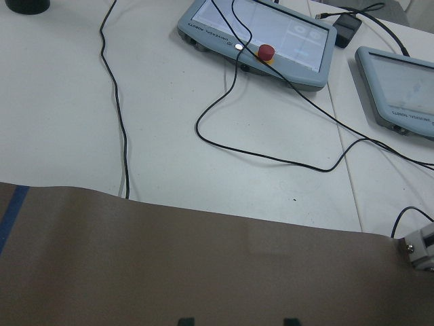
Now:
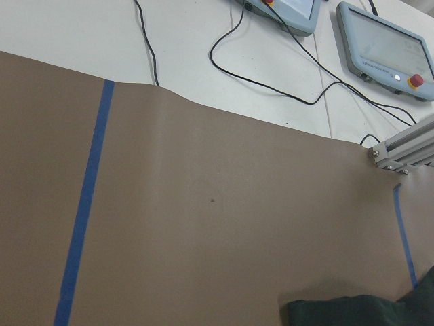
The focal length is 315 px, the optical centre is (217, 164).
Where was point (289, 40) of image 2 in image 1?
[296, 97]
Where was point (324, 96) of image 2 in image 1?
[345, 158]
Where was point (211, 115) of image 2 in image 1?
[159, 216]
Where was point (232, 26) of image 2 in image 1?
[225, 90]
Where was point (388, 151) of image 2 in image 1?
[426, 245]
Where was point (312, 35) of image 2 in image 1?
[327, 88]
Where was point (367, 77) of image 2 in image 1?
[402, 128]
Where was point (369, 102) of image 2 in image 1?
[409, 160]
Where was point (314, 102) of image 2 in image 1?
[332, 168]
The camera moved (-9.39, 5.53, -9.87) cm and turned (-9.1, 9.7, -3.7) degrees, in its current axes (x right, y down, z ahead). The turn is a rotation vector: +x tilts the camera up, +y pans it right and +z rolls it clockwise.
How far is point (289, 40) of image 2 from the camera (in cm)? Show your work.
Same point in image 1: (296, 97)
Lens distortion: small
Corrected for the turn = (296, 97) rotated by (9.1, -9.7, 3.7) degrees = (249, 49)
Parallax in x = 249 - 289 = -40 px
Pixels from centre = 249 - 217 = 32 px
Depth = (focal length * move right - pixels from centre * move ahead) / parallax = (315 * (-9.39) - 32 * (-9.87)) / (-40) = (-2957.85 - (-315.84)) / (-40) = -2642.01 / (-40) = 66.1 cm
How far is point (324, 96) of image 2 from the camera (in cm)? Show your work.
Same point in image 1: (345, 158)
Lens distortion: small
Corrected for the turn = (345, 158) rotated by (9.1, -9.7, 3.7) degrees = (289, 115)
Parallax in x = 289 - 324 = -35 px
Pixels from centre = 289 - 217 = 72 px
Depth = (focal length * move right - pixels from centre * move ahead) / parallax = (315 * (-9.39) - 72 * (-9.87)) / (-35) = (-2957.85 - (-710.64)) / (-35) = -2247.21 / (-35) = 64.2 cm
